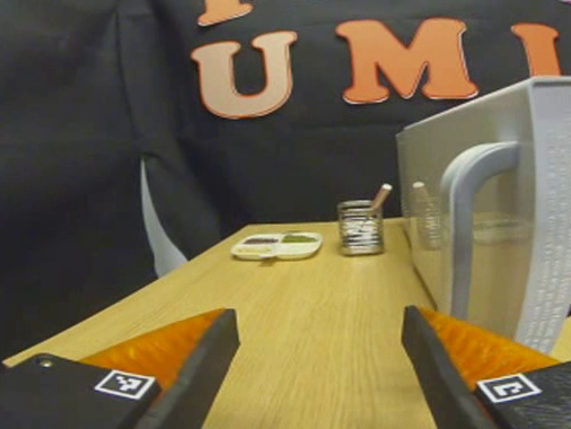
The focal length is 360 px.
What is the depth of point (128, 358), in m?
0.093
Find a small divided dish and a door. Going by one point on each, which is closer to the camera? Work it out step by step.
Small divided dish: pixel (278, 246), depth ≈ 65.5 cm
Door: pixel (537, 212), depth ≈ 13.8 cm
Depths: 13.8 < 65.5
Closer: door
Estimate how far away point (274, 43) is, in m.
1.012
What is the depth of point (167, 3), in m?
1.105
